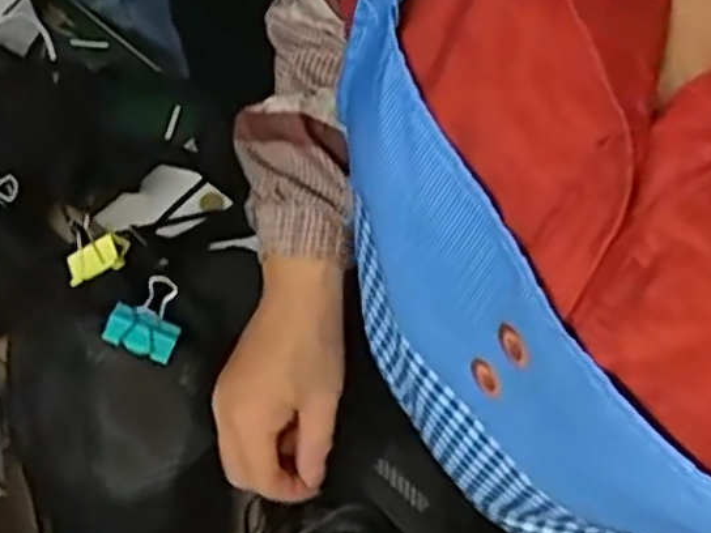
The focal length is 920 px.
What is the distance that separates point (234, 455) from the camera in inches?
19.44

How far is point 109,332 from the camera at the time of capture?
0.53 m

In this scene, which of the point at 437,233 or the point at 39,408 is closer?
the point at 437,233

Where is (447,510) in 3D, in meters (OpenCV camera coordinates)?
(0.054, 0.143, 0.543)

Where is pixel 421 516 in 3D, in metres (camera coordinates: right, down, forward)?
(0.038, 0.146, 0.540)

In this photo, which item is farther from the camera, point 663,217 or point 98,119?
point 98,119

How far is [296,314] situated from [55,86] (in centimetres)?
35.0

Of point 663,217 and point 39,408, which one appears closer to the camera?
point 663,217

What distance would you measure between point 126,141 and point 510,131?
1.638 ft

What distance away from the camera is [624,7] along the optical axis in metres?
0.23

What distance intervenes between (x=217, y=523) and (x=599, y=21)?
43.5 centimetres

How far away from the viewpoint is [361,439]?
0.55 m

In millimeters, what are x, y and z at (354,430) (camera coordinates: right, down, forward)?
(0, 98, 552)

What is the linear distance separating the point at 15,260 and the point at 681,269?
0.53 metres

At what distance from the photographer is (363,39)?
1.145 ft

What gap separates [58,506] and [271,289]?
188mm

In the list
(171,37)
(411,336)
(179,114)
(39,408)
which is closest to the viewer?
(411,336)

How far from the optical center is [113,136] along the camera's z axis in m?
0.73

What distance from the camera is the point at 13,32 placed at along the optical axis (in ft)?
2.49

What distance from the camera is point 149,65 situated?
829 millimetres

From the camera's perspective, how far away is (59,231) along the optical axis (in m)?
0.69

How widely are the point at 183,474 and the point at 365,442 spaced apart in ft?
0.36

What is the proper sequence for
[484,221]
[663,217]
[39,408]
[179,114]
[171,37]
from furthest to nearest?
1. [171,37]
2. [179,114]
3. [39,408]
4. [484,221]
5. [663,217]
